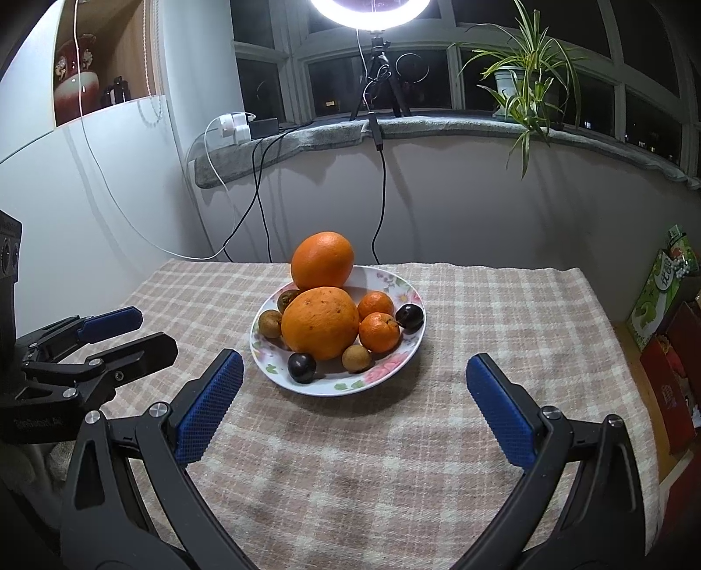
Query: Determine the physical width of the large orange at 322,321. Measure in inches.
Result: about 2.8 in
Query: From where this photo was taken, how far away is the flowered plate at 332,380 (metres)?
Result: about 0.218 m
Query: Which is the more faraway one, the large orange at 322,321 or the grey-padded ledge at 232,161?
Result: the grey-padded ledge
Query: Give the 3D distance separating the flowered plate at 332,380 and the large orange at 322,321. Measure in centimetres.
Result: about 5.2 cm
